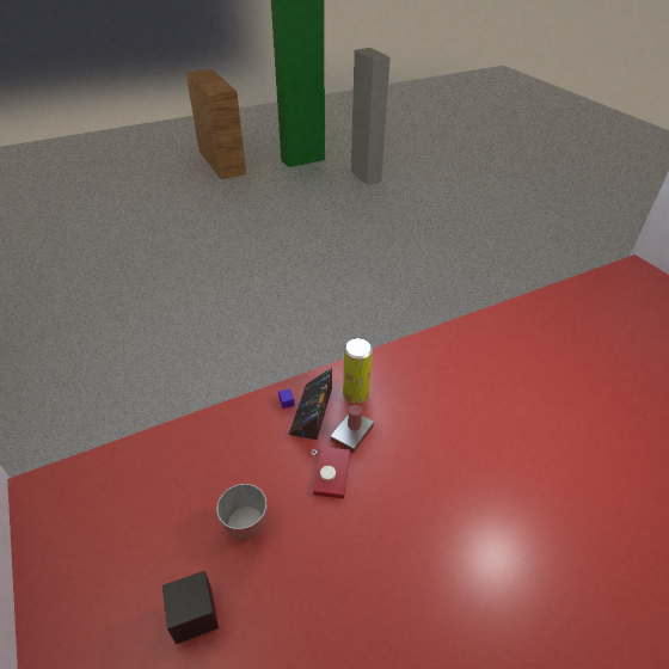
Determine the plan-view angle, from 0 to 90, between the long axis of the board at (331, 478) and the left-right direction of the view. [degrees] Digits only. 82
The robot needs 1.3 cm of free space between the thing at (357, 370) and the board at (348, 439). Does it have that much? yes
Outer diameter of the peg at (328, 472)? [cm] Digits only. 2.6
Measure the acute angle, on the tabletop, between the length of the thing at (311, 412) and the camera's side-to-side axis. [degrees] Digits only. 78
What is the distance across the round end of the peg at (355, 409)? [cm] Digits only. 2.5
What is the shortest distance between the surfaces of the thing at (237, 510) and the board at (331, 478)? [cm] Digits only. 8.6
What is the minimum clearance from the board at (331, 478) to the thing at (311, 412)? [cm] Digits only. 2.5
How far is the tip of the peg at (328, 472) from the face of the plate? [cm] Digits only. 0.7
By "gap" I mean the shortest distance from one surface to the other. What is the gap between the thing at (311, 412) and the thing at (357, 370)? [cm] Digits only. 2.4
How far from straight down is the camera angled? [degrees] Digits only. 48
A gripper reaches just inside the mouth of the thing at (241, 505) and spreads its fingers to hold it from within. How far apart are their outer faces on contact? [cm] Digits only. 7.4
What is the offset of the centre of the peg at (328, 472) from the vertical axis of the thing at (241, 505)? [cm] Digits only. 15.8
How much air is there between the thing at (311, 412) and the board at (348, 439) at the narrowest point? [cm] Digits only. 2.5
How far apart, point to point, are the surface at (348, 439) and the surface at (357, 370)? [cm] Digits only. 12.6
